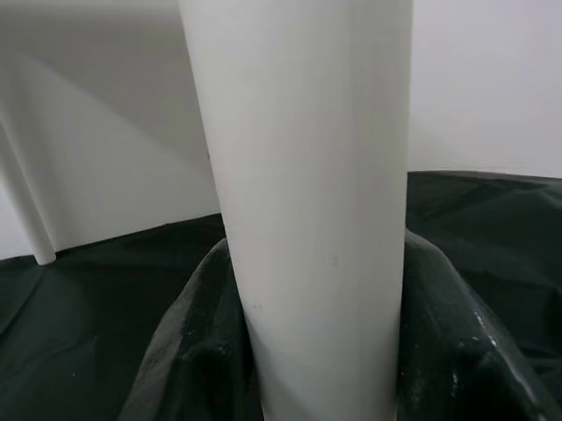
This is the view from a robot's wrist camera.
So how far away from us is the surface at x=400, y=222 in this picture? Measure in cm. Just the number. 6.1
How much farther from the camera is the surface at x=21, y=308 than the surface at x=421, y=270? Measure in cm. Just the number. 28.1
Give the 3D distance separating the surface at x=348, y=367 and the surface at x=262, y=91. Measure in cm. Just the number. 4.9
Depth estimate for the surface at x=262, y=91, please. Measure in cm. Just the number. 5.5
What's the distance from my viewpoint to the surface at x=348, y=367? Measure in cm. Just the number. 6.2
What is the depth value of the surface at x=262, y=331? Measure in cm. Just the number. 6.4
